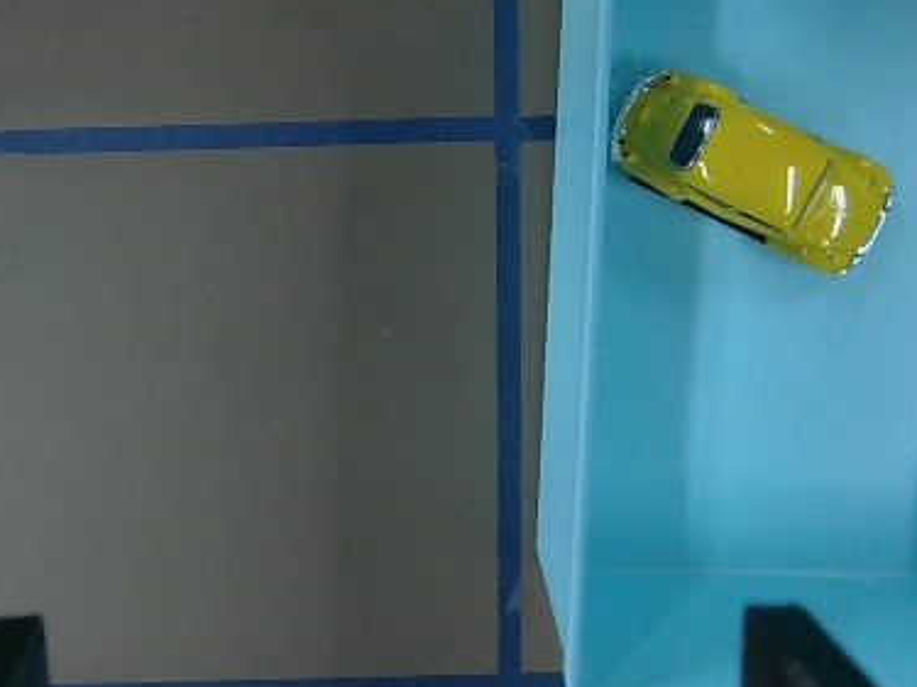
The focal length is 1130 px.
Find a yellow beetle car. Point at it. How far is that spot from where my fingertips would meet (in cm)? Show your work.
Where the fingertips would meet: at (389, 642), depth ≈ 16.0 cm
Yellow beetle car: at (800, 194), depth ≈ 42.5 cm
Forward = object depth − fingertip depth = 42.5 − 16.0 = 26.5 cm
Right of the fingertips ≈ 17.2 cm
Down from the fingertips ≈ -6.9 cm
Total distance = √(forward² + right² + down²) = √(26.5² + 17.2² + (-6.9)²) = 32.3 cm
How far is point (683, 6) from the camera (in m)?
0.446
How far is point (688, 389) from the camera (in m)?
0.468
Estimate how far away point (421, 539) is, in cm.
48.1
